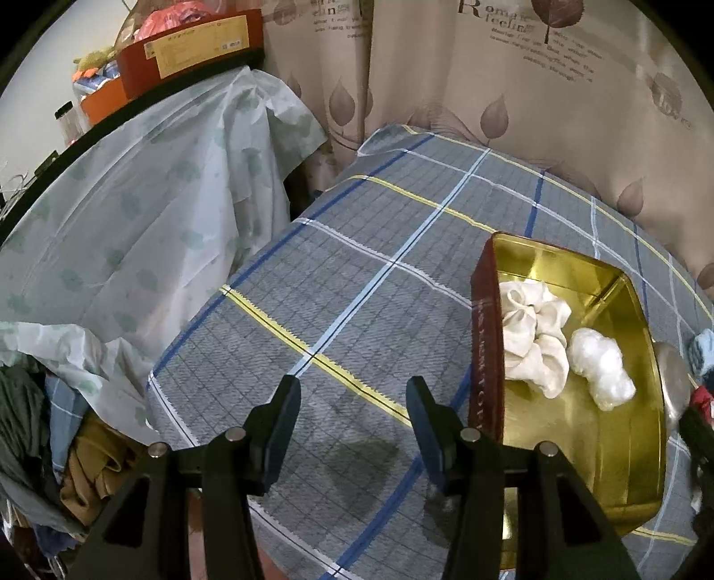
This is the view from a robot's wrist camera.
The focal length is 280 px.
Question: Do you see a pale plastic drape anywhere? (Y/N)
Answer: Y.

Question: I want to know how far the spot at 174,434 is from the camera. (in cm) Tell me briefly.
Answer: That's 15.6 cm.

Question: Can you see a cream scrunchie? (Y/N)
Answer: Y.

Question: depth check: the grey plaid sheet at 347,284 vs the spot at 223,276, which is farther
Tell me briefly.
Answer: It would be the spot at 223,276.

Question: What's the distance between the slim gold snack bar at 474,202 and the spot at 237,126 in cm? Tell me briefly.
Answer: I can't spot any slim gold snack bar.

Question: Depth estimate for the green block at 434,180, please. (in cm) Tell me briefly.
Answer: I can't spot any green block.

